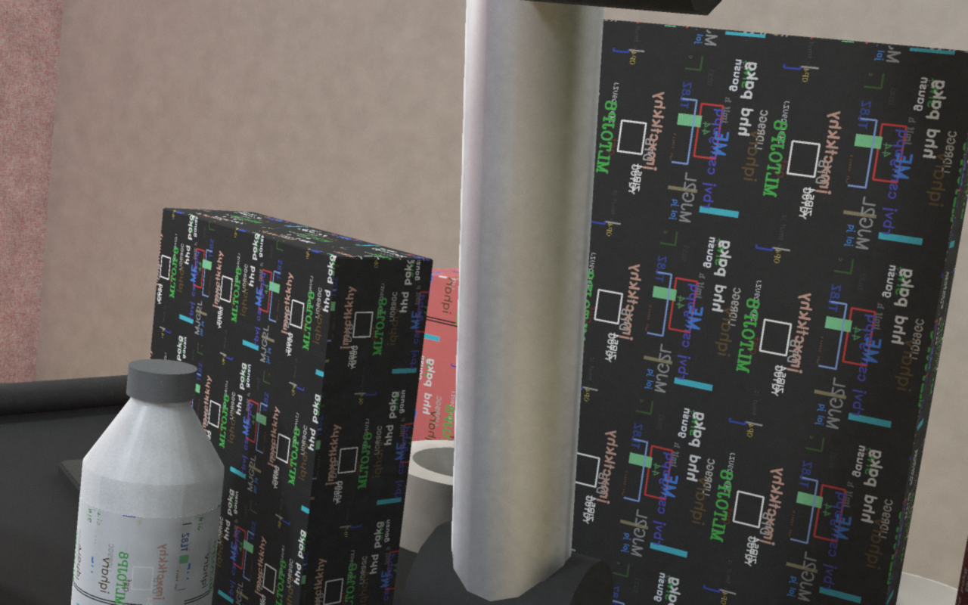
Q1. What's the depth to the box located at (297, 397)?
A1. ~60.8 centimeters

Q2. What is the depth value of the bottle located at (150, 498)?
A2. ~56.2 centimeters

Q3. I'd like to know the distance between the spot at (421, 125) and the bottle located at (150, 498).
A3. ~302.7 centimeters

Q4. Say the depth of the spot at (594, 329).
A4. ~64.3 centimeters

Q5. how far away is the spot at (612, 411) from the camera in this shot
A5. ~64.2 centimeters

Q6. What's the depth of the spot at (421, 125) in this frame?
A6. ~353.6 centimeters

Q7. Compare the depth of the spot at (111, 69) and the spot at (723, 477). Which is farther?
A7. the spot at (111, 69)

Q8. Using depth, how far is the spot at (723, 477) from the box located at (297, 397)?
A8. ~20.4 centimeters

